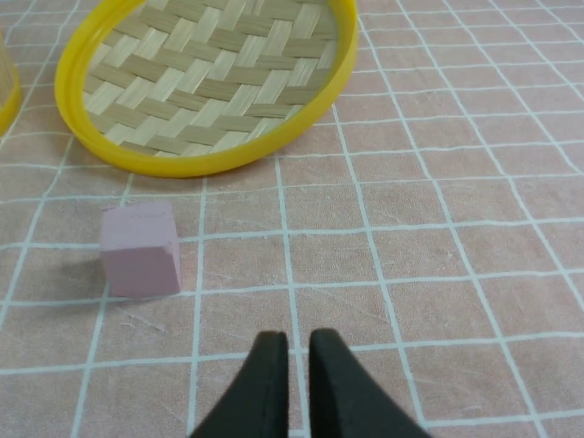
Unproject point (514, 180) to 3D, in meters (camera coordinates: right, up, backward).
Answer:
(0.144, 0.025, -0.365)

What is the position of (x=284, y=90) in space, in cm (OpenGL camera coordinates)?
(-0.5, 9.1, -39.2)

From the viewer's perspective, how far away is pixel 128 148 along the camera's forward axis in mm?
380

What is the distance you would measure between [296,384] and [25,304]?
14.8 cm

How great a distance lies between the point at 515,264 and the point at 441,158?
0.339 feet

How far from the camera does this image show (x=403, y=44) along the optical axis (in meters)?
0.523

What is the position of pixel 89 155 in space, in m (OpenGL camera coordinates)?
(-0.142, 0.045, -0.386)

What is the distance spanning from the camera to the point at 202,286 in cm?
29.3

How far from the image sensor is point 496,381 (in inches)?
9.90

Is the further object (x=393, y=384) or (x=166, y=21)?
(x=166, y=21)

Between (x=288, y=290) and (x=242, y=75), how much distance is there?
0.198 metres

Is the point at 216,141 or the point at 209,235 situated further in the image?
the point at 216,141

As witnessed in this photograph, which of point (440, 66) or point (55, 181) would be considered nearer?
point (55, 181)

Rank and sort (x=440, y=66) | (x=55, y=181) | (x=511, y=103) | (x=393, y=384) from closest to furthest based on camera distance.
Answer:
1. (x=393, y=384)
2. (x=55, y=181)
3. (x=511, y=103)
4. (x=440, y=66)

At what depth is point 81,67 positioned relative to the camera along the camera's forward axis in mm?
446

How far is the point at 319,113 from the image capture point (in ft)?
1.247

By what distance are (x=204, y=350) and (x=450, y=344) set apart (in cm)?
11.8

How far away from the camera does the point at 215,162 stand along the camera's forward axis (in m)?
0.357

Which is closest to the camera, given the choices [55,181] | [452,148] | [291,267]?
[291,267]

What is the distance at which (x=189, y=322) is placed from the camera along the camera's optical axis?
0.902 feet

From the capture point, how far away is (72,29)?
0.554 metres

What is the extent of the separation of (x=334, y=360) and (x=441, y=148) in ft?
1.048

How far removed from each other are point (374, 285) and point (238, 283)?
0.073 metres
